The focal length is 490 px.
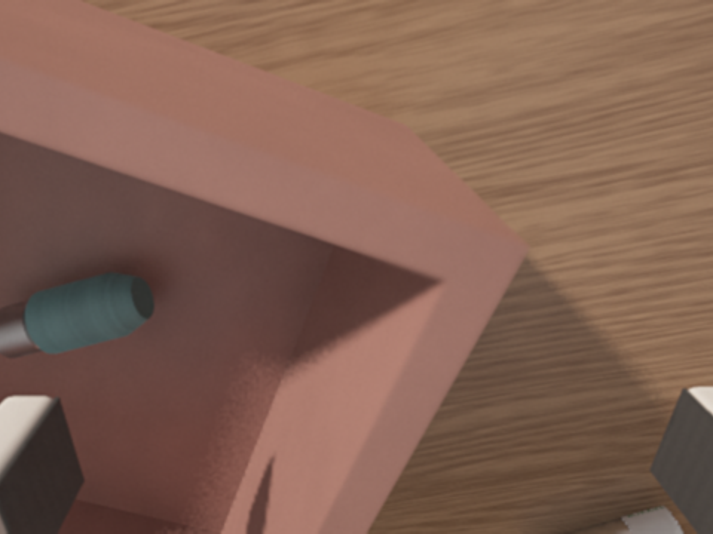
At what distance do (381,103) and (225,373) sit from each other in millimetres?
90

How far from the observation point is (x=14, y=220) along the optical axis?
12.4 centimetres

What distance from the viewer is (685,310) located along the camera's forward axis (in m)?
0.15

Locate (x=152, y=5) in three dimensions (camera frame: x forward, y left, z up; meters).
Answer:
(0.109, 0.047, 0.060)

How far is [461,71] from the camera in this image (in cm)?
11.9

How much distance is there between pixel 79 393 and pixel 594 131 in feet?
0.54

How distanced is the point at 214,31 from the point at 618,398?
0.16 meters

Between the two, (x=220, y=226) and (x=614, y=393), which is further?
(x=614, y=393)

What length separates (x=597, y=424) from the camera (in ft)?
0.55

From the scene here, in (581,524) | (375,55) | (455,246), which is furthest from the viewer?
(581,524)

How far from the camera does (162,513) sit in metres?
0.17

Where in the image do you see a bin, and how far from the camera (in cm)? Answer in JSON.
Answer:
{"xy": [201, 263], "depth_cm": 13.2}

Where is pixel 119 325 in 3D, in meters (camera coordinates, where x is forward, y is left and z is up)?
(0.120, 0.060, -0.015)

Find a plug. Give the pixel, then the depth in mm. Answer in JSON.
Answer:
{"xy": [72, 316], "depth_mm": 118}

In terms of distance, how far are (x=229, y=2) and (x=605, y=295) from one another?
0.13 metres

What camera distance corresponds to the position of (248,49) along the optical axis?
0.373 ft

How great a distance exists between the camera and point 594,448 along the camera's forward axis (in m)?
0.17

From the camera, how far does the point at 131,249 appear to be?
12.9cm
